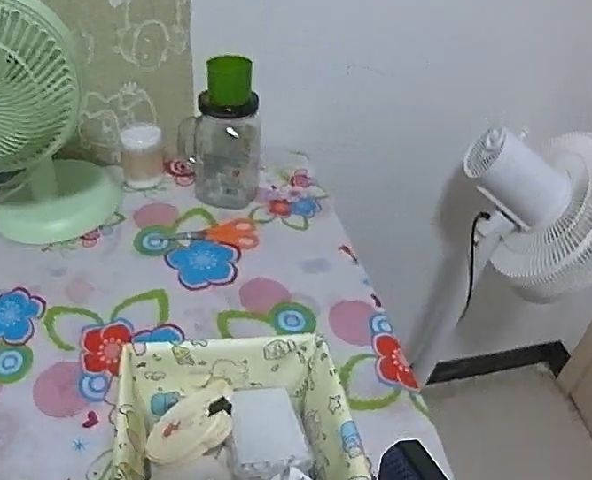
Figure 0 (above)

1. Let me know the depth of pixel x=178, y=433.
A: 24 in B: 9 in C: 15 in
C
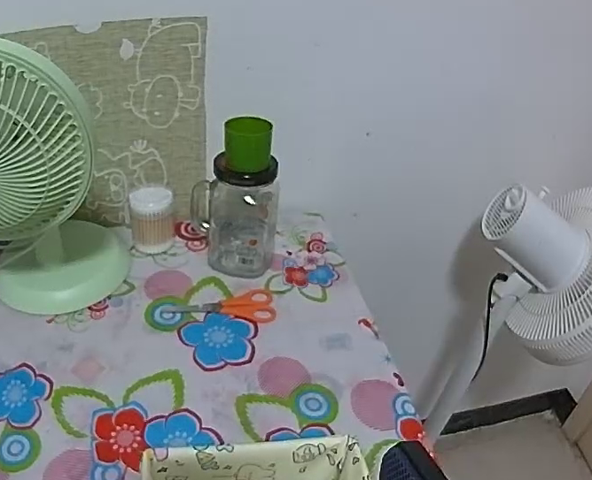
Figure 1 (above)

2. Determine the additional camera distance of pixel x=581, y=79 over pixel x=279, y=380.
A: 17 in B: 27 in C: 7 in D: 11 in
D
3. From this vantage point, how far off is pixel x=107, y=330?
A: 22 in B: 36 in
A
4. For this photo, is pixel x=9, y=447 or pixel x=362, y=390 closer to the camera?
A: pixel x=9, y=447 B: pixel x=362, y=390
A
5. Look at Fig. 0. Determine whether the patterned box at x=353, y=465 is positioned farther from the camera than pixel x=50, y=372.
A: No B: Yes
A
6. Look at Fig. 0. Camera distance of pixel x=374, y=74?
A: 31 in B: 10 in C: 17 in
A
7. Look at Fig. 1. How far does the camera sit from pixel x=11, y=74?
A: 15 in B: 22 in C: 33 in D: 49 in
A
